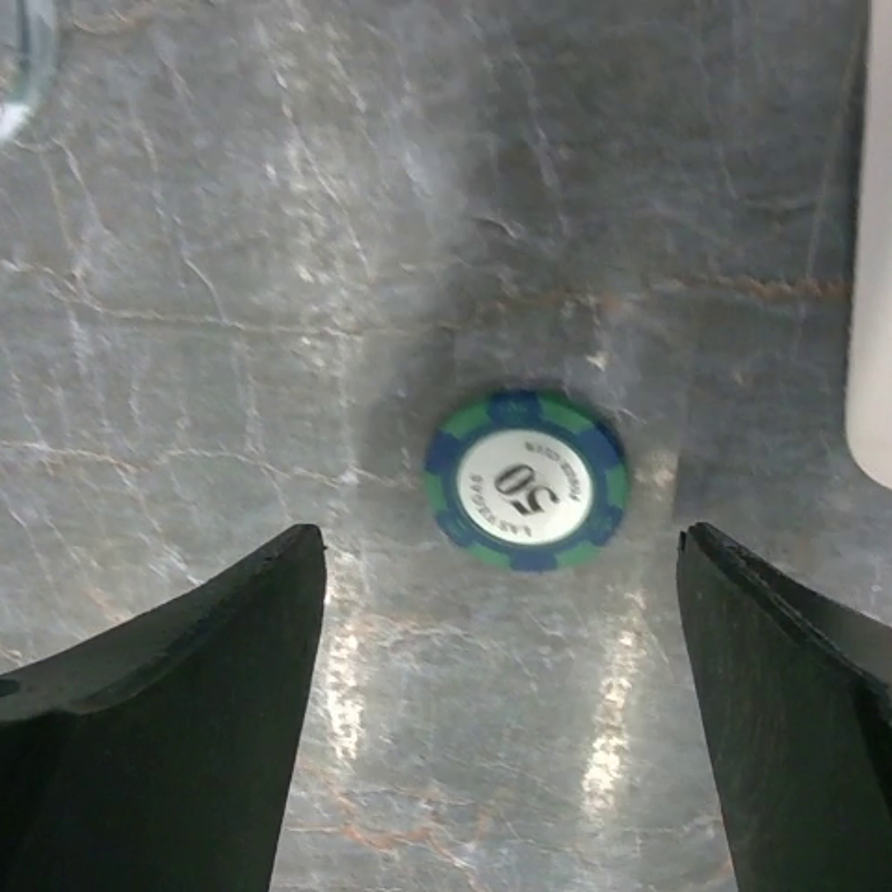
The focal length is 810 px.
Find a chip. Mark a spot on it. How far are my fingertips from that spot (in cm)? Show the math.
Where the fingertips would meet: at (500, 539), depth ≈ 15.0 cm
Chip: at (526, 469), depth ≈ 15.4 cm
Ahead = object depth − fingertip depth = 15.4 − 15.0 = 0.4 cm
Right of the fingertips ≈ 0.5 cm
Down from the fingertips ≈ -1.3 cm
Total distance = √(ahead² + right² + down²) = √(0.4² + 0.5² + (-1.3)²) = 1.4 cm
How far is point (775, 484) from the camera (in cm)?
15.1
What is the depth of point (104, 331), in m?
0.153
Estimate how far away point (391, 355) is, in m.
0.148
